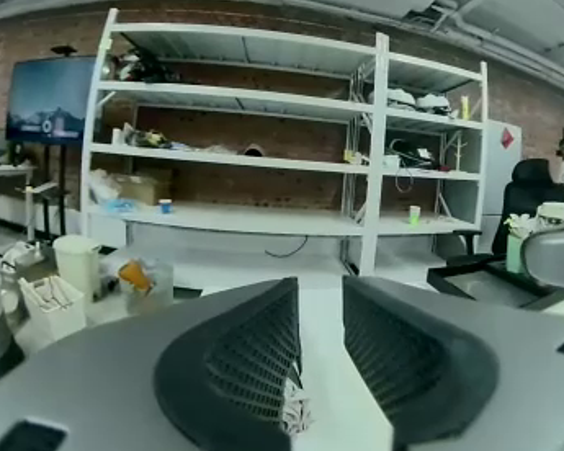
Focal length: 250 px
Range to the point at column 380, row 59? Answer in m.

1.309

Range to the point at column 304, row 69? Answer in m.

1.843

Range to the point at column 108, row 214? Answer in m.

1.529

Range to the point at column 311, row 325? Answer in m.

0.431

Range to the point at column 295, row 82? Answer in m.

1.924

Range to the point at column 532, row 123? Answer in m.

2.105

